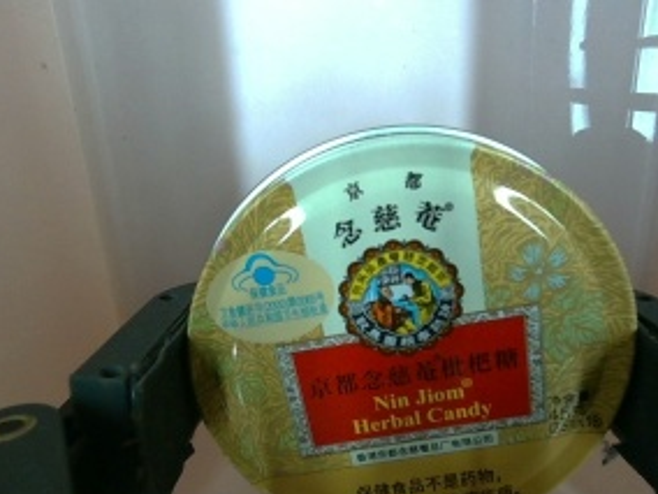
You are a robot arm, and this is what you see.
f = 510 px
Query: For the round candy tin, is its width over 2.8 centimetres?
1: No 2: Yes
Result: 2
